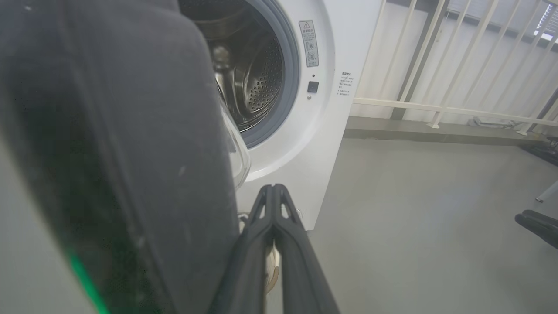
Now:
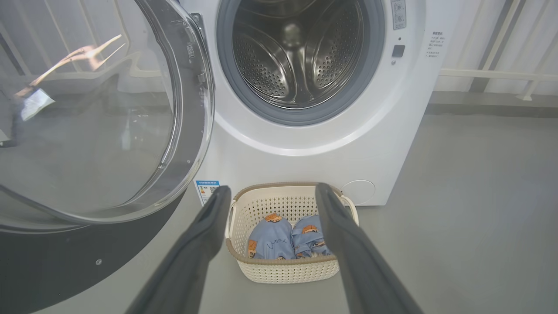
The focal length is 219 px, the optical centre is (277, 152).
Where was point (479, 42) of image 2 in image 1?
[396, 78]
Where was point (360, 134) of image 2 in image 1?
[283, 164]
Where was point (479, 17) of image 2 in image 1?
[396, 56]
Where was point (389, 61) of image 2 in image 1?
[305, 96]
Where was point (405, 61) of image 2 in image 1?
[320, 97]
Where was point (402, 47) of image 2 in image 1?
[316, 83]
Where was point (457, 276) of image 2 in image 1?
[375, 300]
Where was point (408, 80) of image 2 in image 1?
[323, 114]
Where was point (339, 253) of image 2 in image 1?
on the gripper
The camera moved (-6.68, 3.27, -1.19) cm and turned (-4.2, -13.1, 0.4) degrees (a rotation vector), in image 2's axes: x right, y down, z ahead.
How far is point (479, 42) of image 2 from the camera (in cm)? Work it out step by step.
Match in image 1: (396, 78)
Lens distortion: too large to triangulate
Depth by eye ≈ 114.8 cm
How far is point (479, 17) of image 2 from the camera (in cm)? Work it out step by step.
Match in image 1: (396, 56)
Lens distortion: too large to triangulate
Depth by eye ≈ 107.1 cm
